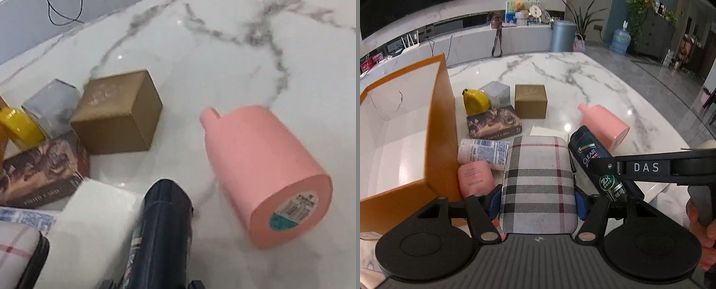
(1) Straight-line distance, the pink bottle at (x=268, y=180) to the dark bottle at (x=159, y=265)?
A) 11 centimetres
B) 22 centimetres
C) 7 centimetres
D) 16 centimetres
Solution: C
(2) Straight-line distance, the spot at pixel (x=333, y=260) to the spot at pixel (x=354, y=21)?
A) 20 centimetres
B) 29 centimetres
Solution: B
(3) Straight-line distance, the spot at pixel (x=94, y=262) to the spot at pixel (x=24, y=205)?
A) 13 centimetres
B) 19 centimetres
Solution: A
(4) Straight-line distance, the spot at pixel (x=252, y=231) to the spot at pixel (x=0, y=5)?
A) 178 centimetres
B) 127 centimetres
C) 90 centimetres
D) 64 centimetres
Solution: A
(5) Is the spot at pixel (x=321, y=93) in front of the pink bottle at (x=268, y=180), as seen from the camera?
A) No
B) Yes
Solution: A
